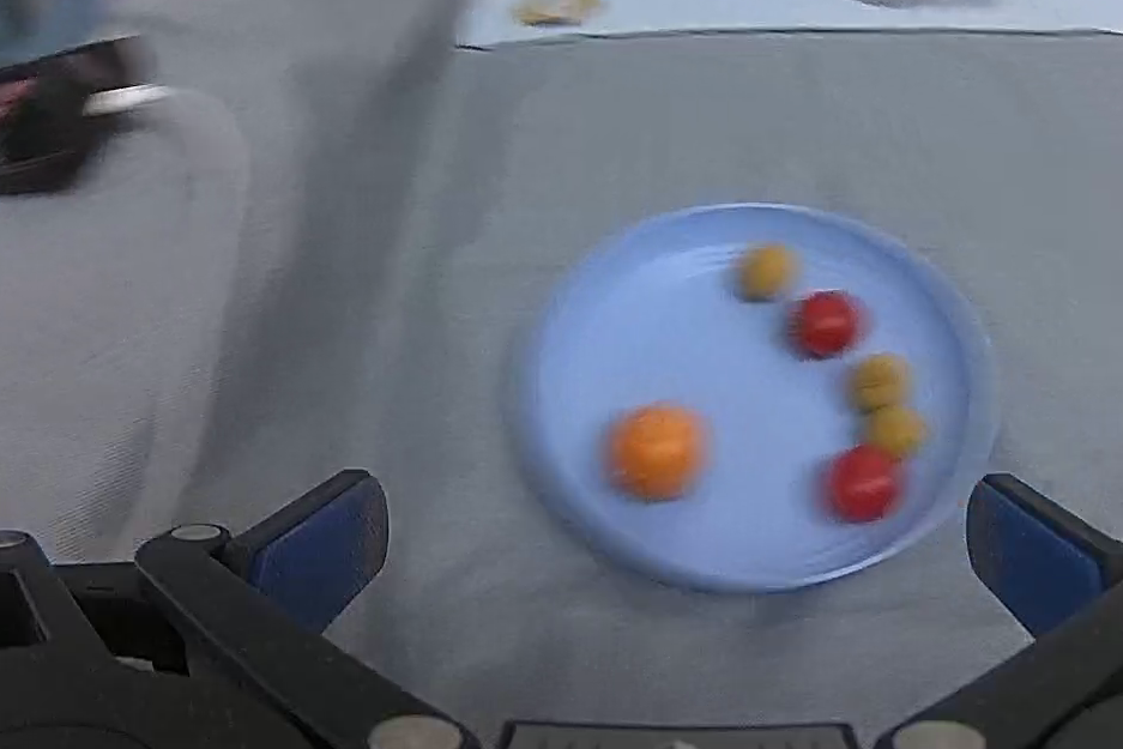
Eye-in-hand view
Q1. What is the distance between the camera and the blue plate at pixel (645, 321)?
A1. Depth: 0.413 meters.

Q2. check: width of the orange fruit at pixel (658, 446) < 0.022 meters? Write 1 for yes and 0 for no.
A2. 0

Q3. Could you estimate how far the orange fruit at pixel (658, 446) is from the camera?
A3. Approximately 0.339 meters.

